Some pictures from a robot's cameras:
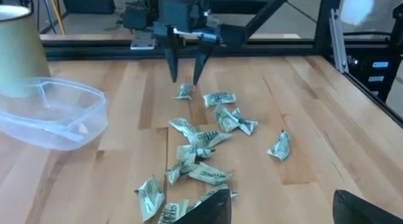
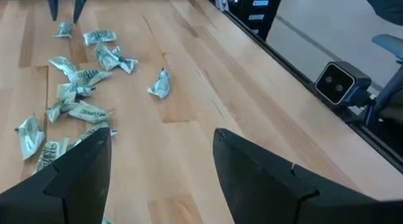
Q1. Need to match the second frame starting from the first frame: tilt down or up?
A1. down

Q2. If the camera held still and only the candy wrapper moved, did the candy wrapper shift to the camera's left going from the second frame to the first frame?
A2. no

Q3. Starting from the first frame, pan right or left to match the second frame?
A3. right

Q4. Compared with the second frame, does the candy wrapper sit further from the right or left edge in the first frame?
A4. left

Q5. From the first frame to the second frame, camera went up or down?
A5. down

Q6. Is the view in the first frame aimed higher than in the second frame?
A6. yes

